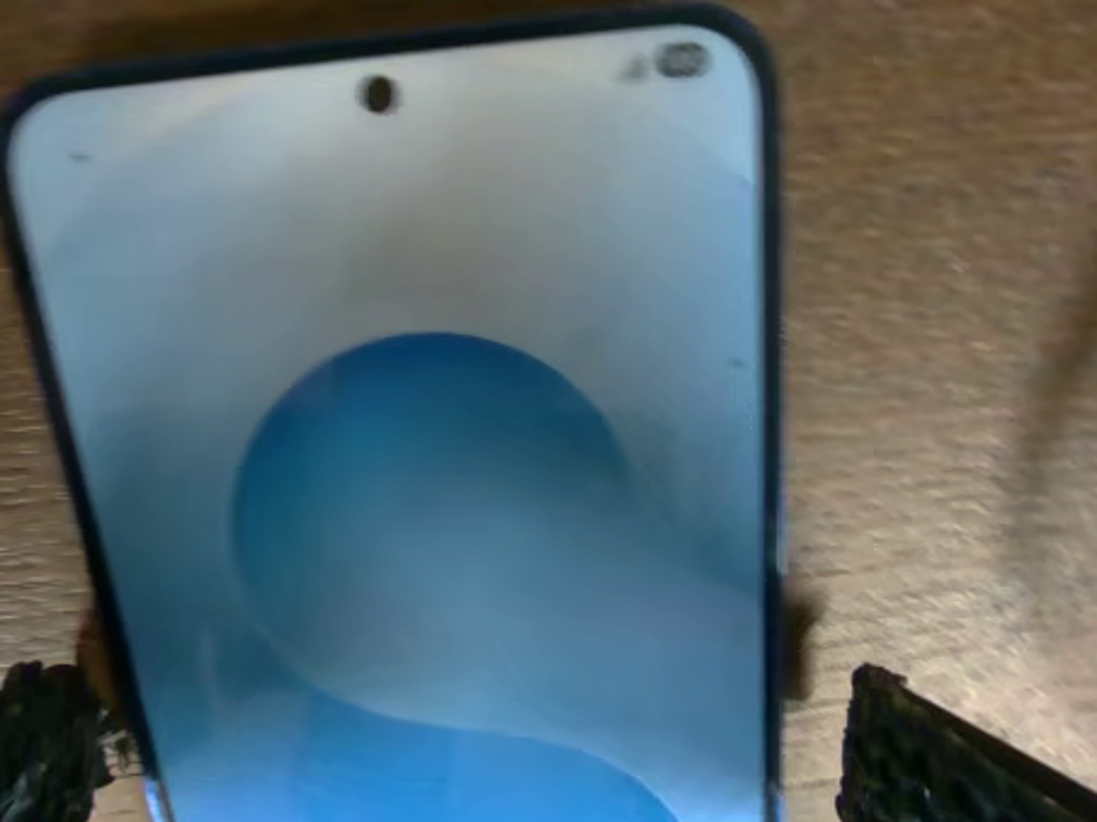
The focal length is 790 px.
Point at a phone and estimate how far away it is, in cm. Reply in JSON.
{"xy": [396, 253], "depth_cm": 7.8}
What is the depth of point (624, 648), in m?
0.09
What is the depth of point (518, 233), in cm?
7.8
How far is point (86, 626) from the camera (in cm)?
9.6
